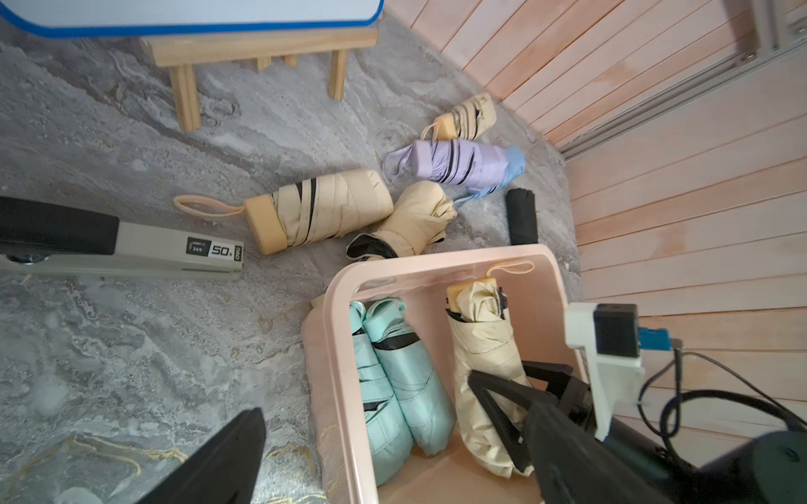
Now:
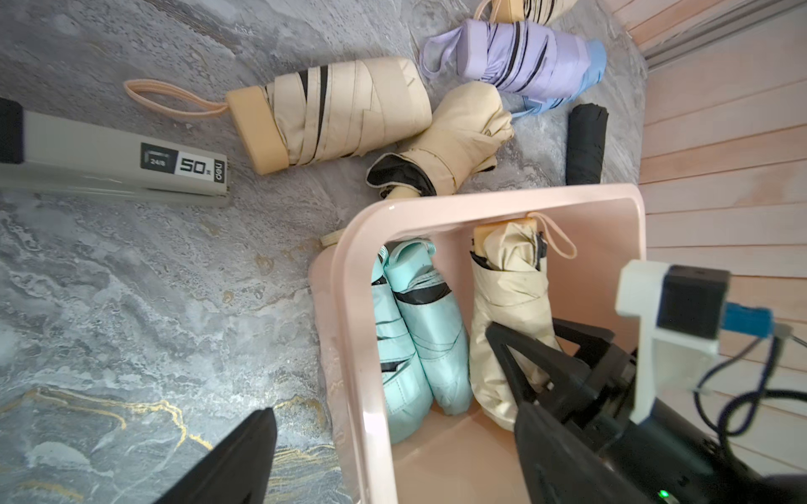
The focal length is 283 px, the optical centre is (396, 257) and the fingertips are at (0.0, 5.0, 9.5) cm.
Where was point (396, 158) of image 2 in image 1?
[368, 237]
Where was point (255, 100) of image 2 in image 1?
[264, 203]
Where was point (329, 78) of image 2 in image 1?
[317, 186]
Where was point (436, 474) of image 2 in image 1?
out of view
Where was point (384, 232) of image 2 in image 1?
[356, 280]
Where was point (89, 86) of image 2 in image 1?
[149, 202]
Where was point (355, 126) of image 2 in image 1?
[336, 216]
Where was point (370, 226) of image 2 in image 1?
[347, 278]
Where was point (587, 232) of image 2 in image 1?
[521, 282]
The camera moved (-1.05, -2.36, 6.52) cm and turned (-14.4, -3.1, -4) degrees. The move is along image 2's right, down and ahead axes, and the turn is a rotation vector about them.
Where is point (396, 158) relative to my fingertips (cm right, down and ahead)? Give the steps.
Match in image 1: (368, 237)
Lens distortion: small
Corrected for the turn = (368, 237) rotated by (14.4, 3.1, 4) degrees = (387, 161)
Shift in x = 387 - 396 = -9 px, too small to triangulate
Estimated depth ≈ 24.3 cm
Right of the camera ≈ 0.1 cm
Down from the camera ≈ -8.0 cm
Offset = (right, down, depth) - fingertips = (0.1, -8.0, 24.3) - (0.0, 5.0, 9.5) = (0.1, -13.0, 14.8) cm
Would the fingertips close on that exact spot? no
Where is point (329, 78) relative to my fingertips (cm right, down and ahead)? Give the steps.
Match in image 1: (317, 186)
Lens distortion: small, but non-square pixels can throw off triangulation
Estimated depth ≈ 20.8 cm
Right of the camera ≈ -4.9 cm
Down from the camera ≈ -12.4 cm
Offset = (right, down, depth) - fingertips = (-4.9, -12.4, 20.8) - (0.0, 5.0, 9.5) = (-4.9, -17.4, 11.3) cm
Would the fingertips close on that exact spot? no
